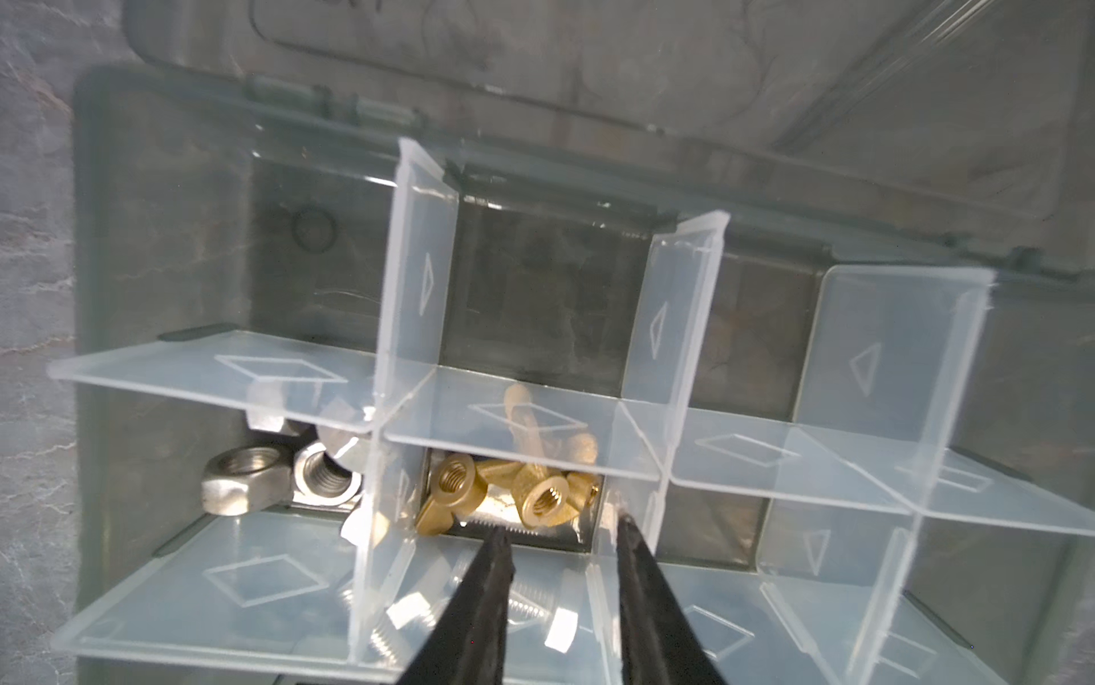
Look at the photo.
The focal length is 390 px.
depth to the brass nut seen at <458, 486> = 14.4 centimeters
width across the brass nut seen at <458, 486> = 2.1 centimeters
